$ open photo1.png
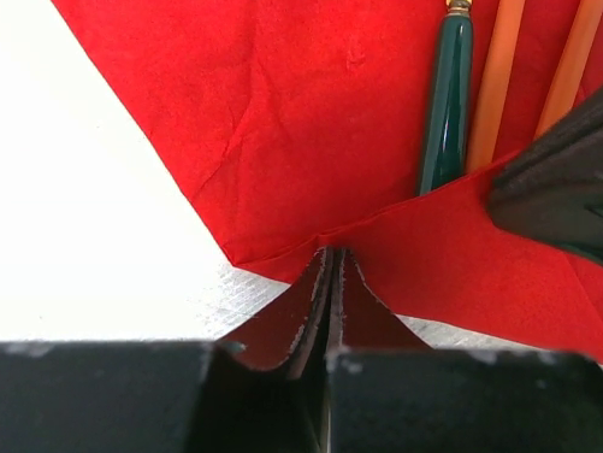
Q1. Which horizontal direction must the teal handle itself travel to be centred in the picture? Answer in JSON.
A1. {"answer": "left"}

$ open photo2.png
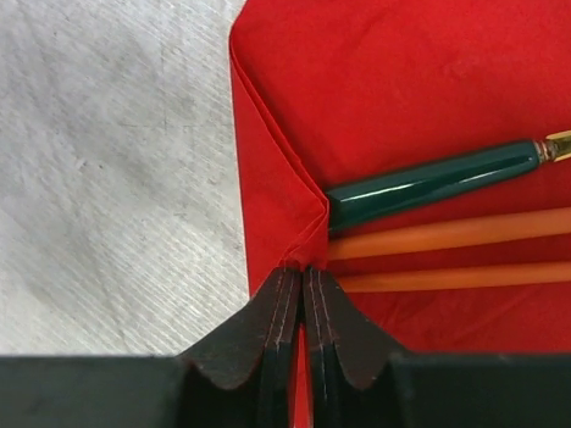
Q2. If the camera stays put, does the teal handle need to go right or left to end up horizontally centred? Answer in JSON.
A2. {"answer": "left"}

